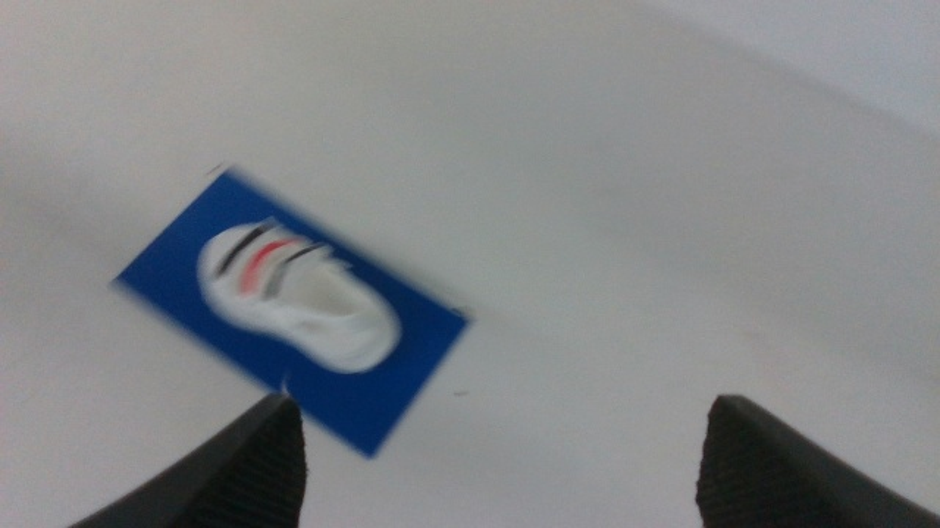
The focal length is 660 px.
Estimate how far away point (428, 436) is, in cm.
36.7
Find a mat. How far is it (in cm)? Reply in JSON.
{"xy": [397, 373], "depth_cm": 38.3}
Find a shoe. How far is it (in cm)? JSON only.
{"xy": [294, 294], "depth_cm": 35.7}
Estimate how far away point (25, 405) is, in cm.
37.5
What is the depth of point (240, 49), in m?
0.505
